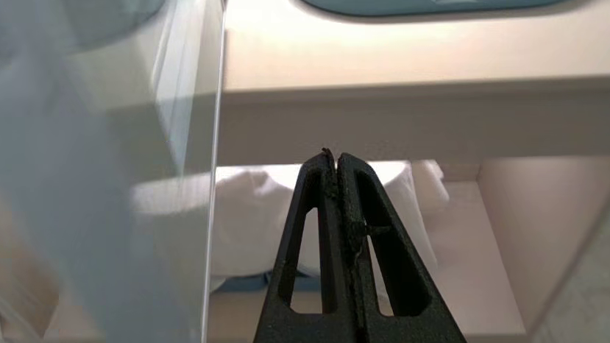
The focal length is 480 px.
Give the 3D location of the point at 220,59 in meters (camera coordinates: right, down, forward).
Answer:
(-0.080, -0.105, 0.453)

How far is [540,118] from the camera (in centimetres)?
46.5

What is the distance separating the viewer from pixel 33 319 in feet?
2.552

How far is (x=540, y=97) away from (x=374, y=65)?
0.511 ft

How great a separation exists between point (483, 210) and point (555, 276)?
28.6 centimetres

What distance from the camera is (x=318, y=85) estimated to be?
1.418 feet

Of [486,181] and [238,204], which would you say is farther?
[486,181]

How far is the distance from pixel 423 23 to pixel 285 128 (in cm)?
18.5

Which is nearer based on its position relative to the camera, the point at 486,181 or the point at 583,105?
the point at 583,105

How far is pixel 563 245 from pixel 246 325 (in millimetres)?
502

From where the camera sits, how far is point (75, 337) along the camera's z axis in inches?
31.43

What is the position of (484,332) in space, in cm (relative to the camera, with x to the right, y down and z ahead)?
(29.6, 26.6, 78.1)

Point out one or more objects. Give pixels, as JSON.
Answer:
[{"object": "open door", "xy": [43, 149]}]

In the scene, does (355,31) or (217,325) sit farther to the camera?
(217,325)

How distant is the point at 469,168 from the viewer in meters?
0.994

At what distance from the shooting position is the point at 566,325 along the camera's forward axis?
1.205m

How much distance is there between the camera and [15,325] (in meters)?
0.769

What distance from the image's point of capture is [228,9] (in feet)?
1.771
